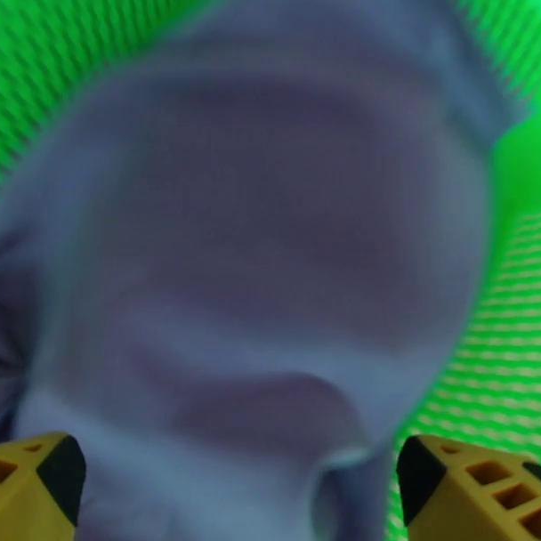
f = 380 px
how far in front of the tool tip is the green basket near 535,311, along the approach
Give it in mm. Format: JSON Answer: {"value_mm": 43}
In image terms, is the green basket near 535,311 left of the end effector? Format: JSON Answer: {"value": false}
